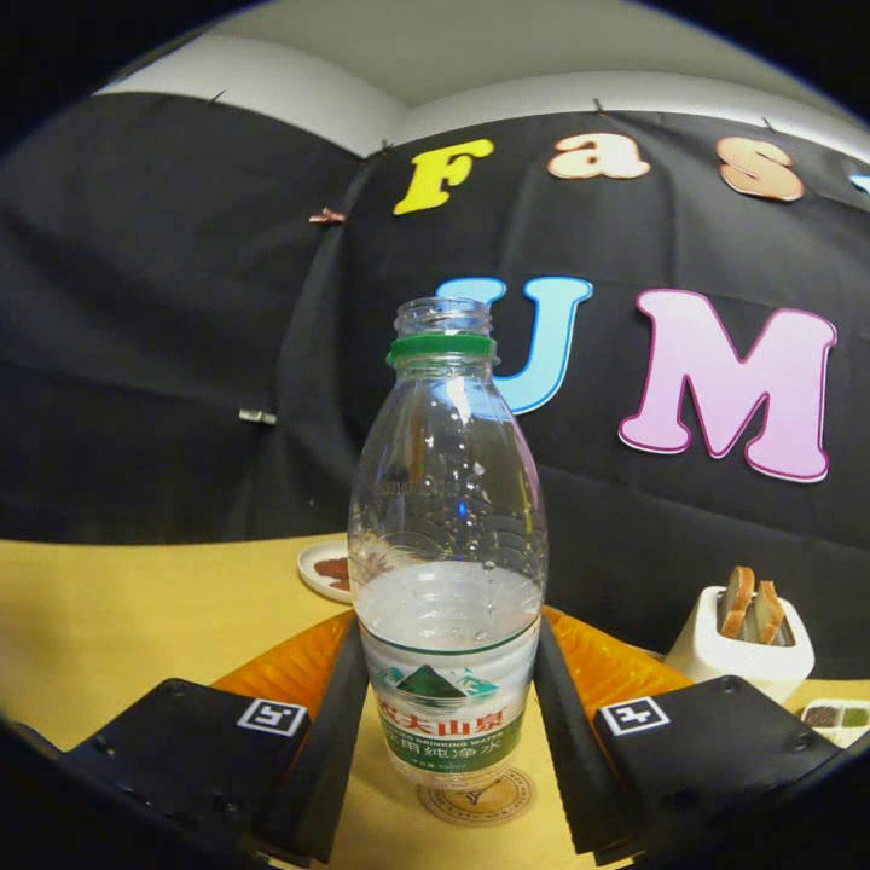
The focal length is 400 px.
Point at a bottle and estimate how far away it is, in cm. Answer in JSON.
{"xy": [447, 511], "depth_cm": 9.9}
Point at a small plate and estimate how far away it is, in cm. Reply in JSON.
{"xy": [324, 551], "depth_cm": 61.9}
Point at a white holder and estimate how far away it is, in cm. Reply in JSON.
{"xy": [711, 656], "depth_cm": 19.8}
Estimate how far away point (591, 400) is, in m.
0.580
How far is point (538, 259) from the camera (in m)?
0.652
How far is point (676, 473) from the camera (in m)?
0.501
